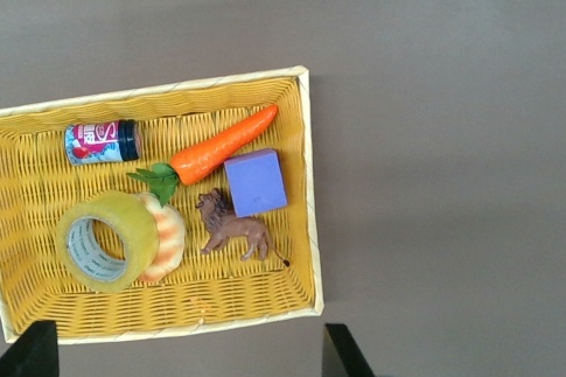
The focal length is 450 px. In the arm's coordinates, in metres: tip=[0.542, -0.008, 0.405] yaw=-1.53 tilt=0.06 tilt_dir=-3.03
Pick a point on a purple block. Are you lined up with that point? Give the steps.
Purple block: pixel (253, 173)
Spot straight below the gripper: (210, 164)
Error right in the image ≈ 0.049 m
Error up in the image ≈ -0.007 m
Image right, in the arm's axes = (cos(yaw), sin(yaw)) = (cos(-1.53), sin(-1.53)) = (0.041, -0.999)
Image up, in the arm's axes = (-sin(yaw), cos(yaw)) = (0.999, 0.041)
Move = error right × image right + error up × image up = 0.049 × (0.041, -0.999) + (-0.007) × (0.999, 0.041) = (-0.005, -0.049) m
Goal = tip + move = (0.542, -0.008) + (-0.005, -0.049) = (0.537, -0.057) m
Length of the move = √((-0.005)² + (-0.049)²) = 0.049 m
Lined up (within 0.02 m)? 0.049 ≥ 0.02, so no
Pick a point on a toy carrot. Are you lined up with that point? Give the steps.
Toy carrot: pixel (196, 161)
Spot straight below the gripper: (210, 164)
Error right in the image ≈ -0.016 m
Error up in the image ≈ 0.005 m
Image right, in the arm's axes = (cos(yaw), sin(yaw)) = (cos(-1.53), sin(-1.53)) = (0.041, -0.999)
Image up, in the arm's axes = (-sin(yaw), cos(yaw)) = (0.999, 0.041)
Move = error right × image right + error up × image up = -0.016 × (0.041, -0.999) + 0.005 × (0.999, 0.041) = (0.004, 0.016) m
Goal = tip + move = (0.542, -0.008) + (0.004, 0.016) = (0.546, 0.008) m
Length of the move = √(0.004² + 0.016²) = 0.016 m
Lined up (within 0.02 m)? 0.016 < 0.02, so yes
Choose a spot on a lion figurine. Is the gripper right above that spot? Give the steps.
Lion figurine: pixel (219, 220)
Spot straight below the gripper: (210, 164)
Error right in the image ≈ 0.010 m
Error up in the image ≈ -0.069 m
Image right, in the arm's axes = (cos(yaw), sin(yaw)) = (cos(-1.53), sin(-1.53)) = (0.041, -0.999)
Image up, in the arm's axes = (-sin(yaw), cos(yaw)) = (0.999, 0.041)
Move = error right × image right + error up × image up = 0.010 × (0.041, -0.999) + (-0.069) × (0.999, 0.041) = (-0.069, -0.013) m
Goal = tip + move = (0.542, -0.008) + (-0.069, -0.013) = (0.473, -0.021) m
Length of the move = √((-0.069)² + (-0.013)²) = 0.070 m
Lined up (within 0.02 m)? 0.070 ≥ 0.02, so no
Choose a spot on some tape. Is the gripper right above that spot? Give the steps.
Tape: pixel (106, 273)
Spot straight below the gripper: (210, 164)
Error right in the image ≈ -0.127 m
Error up in the image ≈ -0.129 m
Image right, in the arm's axes = (cos(yaw), sin(yaw)) = (cos(-1.53), sin(-1.53)) = (0.041, -0.999)
Image up, in the arm's axes = (-sin(yaw), cos(yaw)) = (0.999, 0.041)
Move = error right × image right + error up × image up = -0.127 × (0.041, -0.999) + (-0.129) × (0.999, 0.041) = (-0.134, 0.122) m
Goal = tip + move = (0.542, -0.008) + (-0.134, 0.122) = (0.408, 0.114) m
Length of the move = √((-0.134)² + 0.122²) = 0.181 m
Lined up (within 0.02 m)? 0.181 ≥ 0.02, so no
